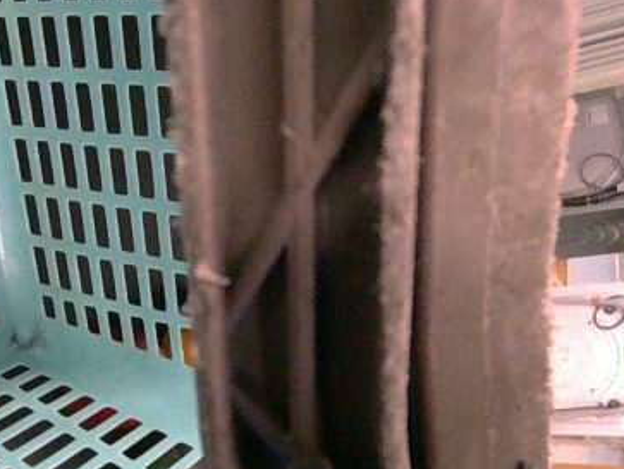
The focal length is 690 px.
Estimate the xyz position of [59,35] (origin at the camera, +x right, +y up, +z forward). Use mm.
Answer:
(-113, 89, 310)

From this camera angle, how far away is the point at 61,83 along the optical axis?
0.318 meters

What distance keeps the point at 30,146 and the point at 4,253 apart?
0.187ft

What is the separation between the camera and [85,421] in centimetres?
31.8

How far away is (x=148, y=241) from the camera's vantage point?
331 millimetres

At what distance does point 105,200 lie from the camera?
1.089 feet

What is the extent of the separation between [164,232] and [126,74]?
74 mm

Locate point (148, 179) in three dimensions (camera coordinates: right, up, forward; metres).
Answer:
(-0.075, 0.025, 0.318)

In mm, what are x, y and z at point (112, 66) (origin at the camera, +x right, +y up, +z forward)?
(-88, 74, 305)

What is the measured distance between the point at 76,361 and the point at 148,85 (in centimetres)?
15.0

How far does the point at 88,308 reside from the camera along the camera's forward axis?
35.6cm

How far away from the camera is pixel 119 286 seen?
0.347m

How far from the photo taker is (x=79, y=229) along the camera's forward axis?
342mm

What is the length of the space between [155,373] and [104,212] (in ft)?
0.275

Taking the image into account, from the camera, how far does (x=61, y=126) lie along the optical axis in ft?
1.069

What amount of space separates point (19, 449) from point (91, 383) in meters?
0.049

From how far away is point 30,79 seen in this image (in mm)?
322
